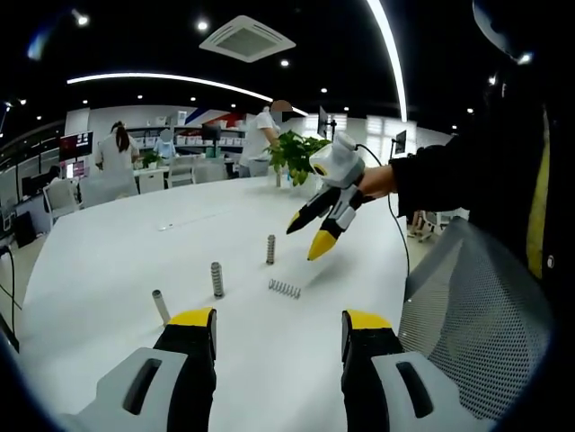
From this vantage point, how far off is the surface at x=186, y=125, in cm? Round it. 446
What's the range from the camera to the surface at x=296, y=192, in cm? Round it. 95
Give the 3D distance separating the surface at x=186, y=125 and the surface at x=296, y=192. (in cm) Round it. 527
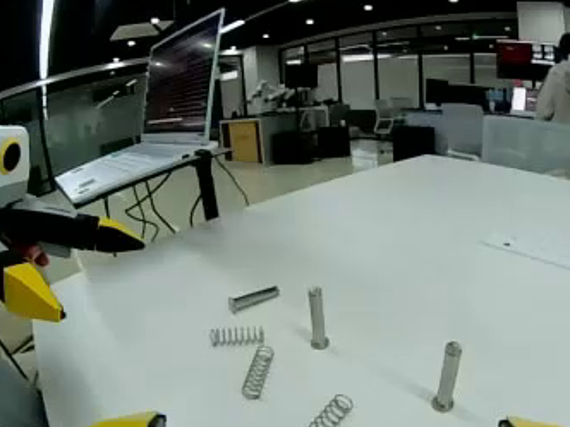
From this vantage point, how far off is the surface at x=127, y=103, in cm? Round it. 569
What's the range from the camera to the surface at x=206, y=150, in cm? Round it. 59
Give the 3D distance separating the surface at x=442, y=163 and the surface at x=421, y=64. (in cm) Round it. 543
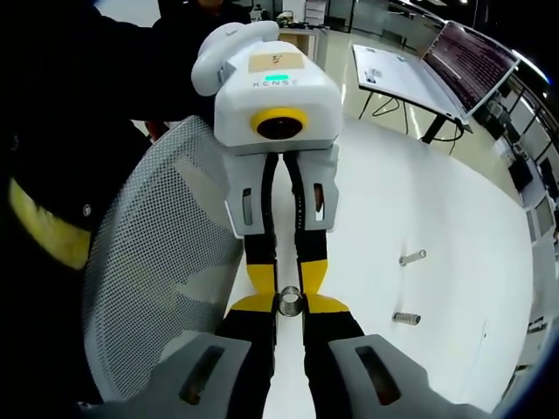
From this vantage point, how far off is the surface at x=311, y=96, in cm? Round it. 7
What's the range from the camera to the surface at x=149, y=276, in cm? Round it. 17
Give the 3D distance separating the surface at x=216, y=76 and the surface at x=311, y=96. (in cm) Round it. 5
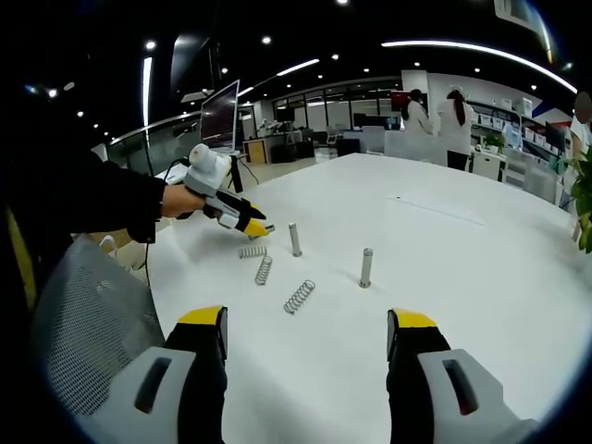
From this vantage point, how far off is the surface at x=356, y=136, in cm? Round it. 424
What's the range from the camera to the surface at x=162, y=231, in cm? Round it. 48
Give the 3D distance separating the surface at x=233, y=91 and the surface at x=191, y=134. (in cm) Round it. 596
